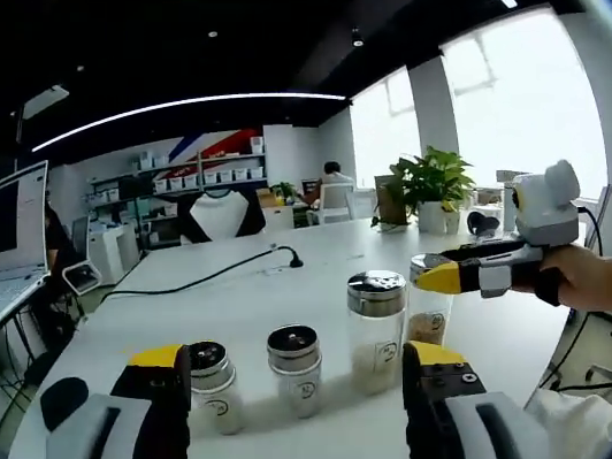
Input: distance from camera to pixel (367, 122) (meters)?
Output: 3.754m
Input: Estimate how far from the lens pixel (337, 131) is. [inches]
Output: 183.9in
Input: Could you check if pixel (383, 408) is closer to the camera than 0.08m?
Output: no
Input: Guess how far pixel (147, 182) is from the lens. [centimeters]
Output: 312.1cm
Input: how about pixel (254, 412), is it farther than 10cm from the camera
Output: yes
